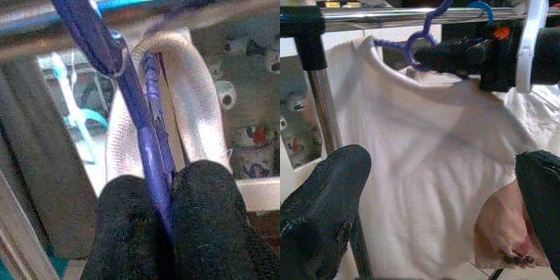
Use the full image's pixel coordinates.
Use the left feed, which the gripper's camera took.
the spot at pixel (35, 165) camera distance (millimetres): 1052
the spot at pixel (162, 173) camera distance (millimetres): 89
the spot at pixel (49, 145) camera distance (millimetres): 1036
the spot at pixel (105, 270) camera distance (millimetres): 64
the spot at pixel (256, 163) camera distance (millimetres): 750
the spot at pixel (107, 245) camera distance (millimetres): 70
